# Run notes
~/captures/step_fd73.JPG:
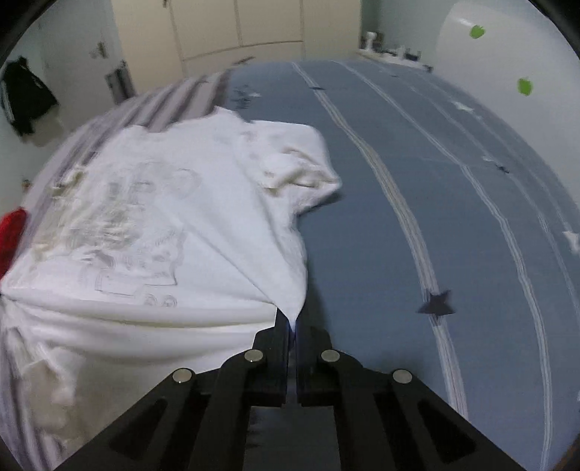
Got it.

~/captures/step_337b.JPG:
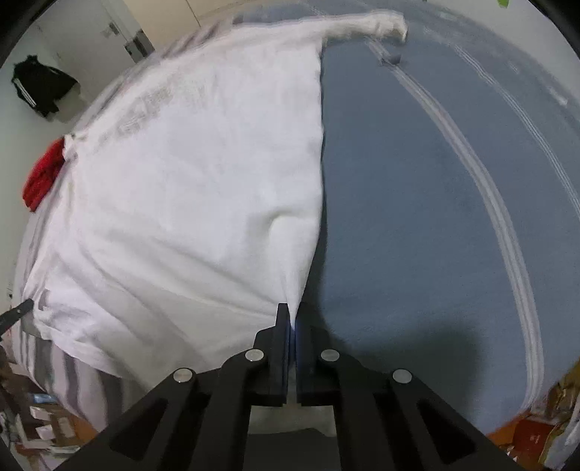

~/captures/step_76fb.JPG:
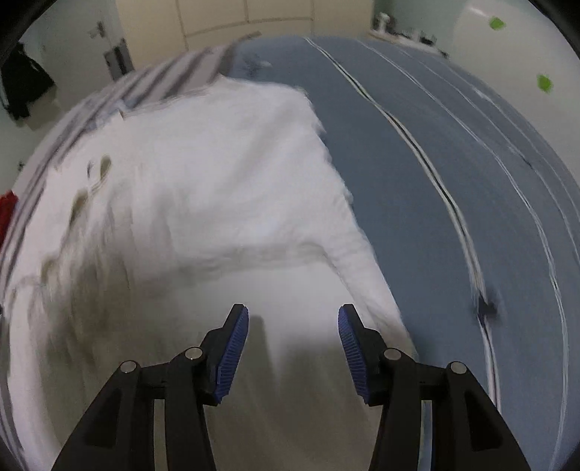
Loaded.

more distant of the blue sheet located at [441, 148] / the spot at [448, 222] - The blue sheet located at [441, 148].
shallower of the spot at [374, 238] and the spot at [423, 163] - The spot at [374, 238].
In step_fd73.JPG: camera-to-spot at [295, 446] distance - 11.0 cm.
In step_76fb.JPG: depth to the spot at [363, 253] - 16.7 cm.
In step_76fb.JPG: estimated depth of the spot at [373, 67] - 41.0 cm.
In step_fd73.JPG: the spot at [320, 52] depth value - 113.4 cm.
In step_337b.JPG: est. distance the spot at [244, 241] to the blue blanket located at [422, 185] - 13.1 cm.
